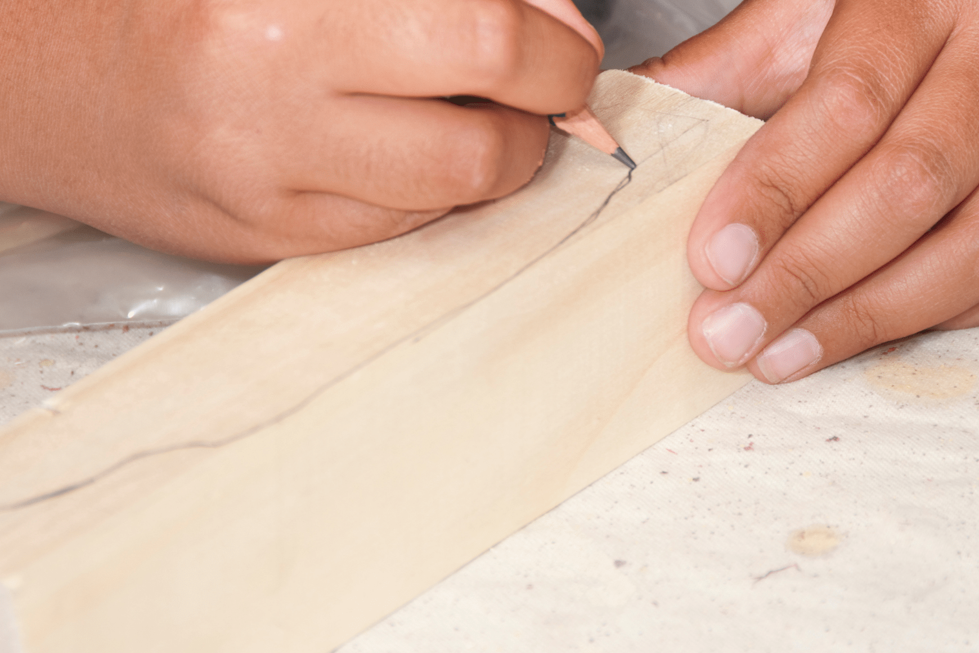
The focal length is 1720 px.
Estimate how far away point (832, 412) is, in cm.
44.5
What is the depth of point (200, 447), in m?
0.349
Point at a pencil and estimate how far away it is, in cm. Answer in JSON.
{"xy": [592, 133], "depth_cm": 40.9}
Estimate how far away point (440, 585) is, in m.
0.400
